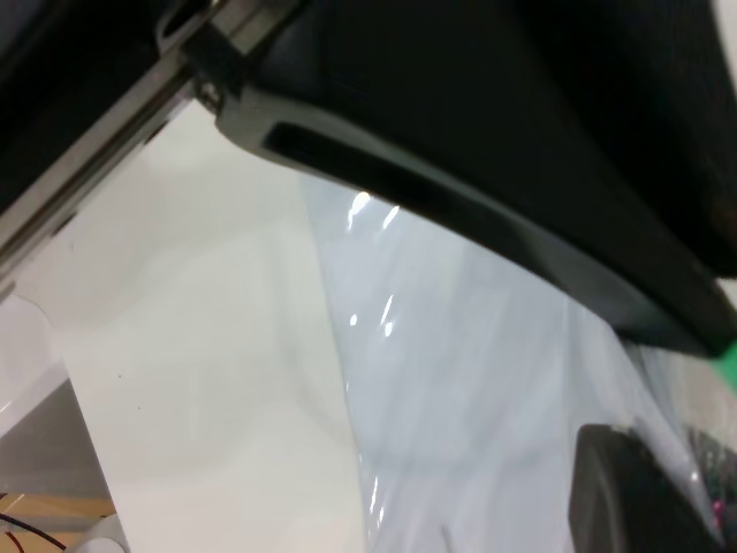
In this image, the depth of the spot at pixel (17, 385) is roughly ninety-four centimetres.
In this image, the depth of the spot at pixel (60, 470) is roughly one hundred thirteen centimetres.
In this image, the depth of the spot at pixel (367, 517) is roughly thirty-two centimetres.
